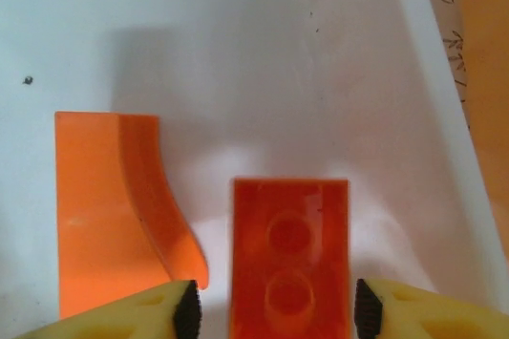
> Report the distance the orange brick at x=291, y=268 lies ahead of the fingertips along the gripper's heading.
0.019 metres.
